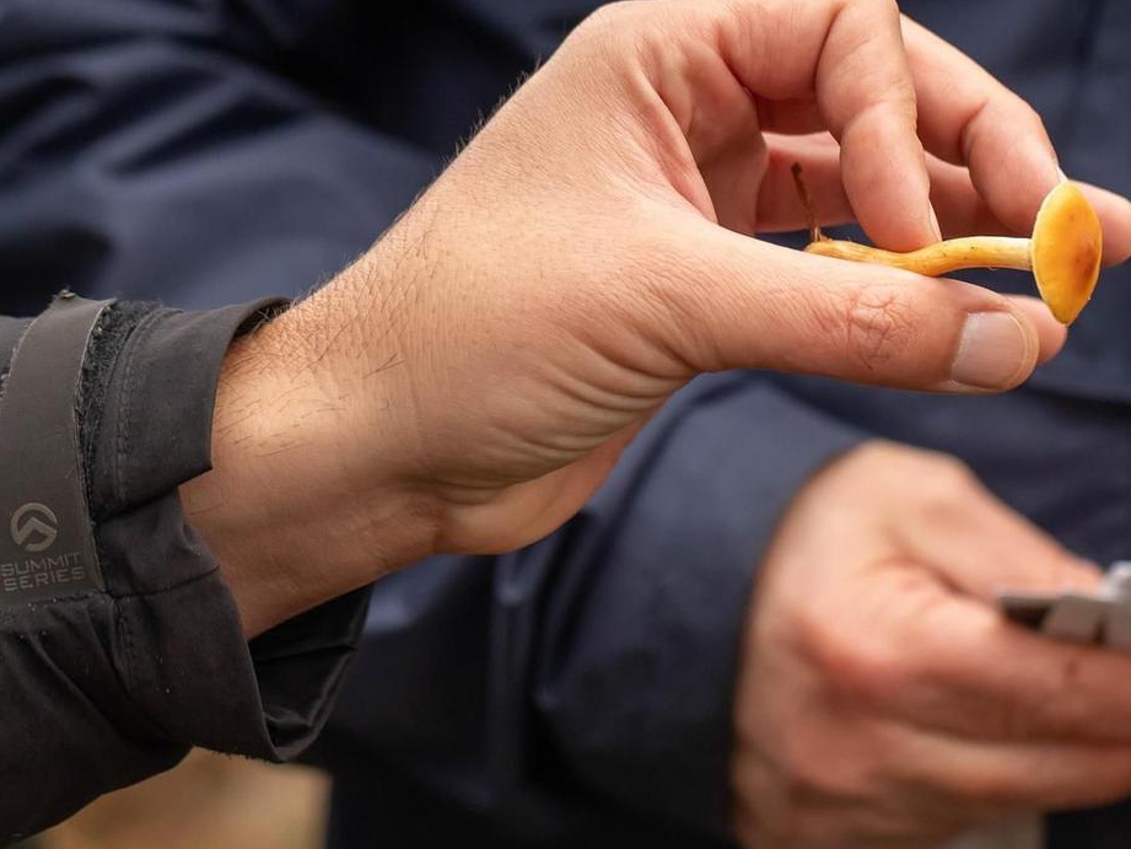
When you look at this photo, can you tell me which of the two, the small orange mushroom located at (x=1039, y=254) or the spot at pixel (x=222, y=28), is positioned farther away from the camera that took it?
The spot at pixel (x=222, y=28), it's more distant.
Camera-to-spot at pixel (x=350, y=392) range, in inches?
Somewhere near 24.5 in.
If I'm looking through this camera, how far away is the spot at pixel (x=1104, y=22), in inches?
Somewhere near 32.8 in.
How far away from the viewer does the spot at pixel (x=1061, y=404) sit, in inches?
The depth is 33.1 in.
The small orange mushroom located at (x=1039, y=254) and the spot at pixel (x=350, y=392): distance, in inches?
approx 5.3 in
